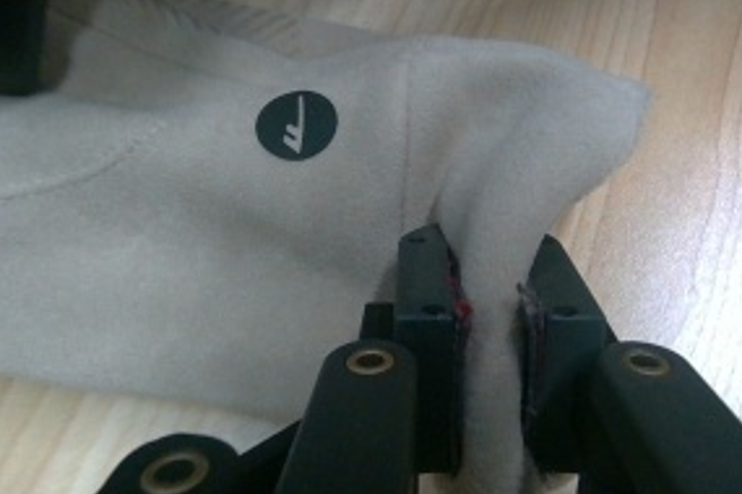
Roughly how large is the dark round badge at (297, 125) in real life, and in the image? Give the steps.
Real span ~ 1.9 cm
Edges: (259, 139), (335, 113)
Apparent span = sqrt((335 - 259)**2 + (139 - 113)**2) = 80 px
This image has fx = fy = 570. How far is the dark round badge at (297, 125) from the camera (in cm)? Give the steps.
Distance = focal length * real span / apparent span = 570 * 1.9 / 80 = 13.5 cm
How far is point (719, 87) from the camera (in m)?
0.135
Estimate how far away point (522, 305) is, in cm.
8.7
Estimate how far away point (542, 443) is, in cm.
8.3
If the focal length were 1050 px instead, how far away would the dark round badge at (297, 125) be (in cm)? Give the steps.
Distance = focal length * real span / apparent span = 1050 * 1.9 / 80 = 24.9 cm
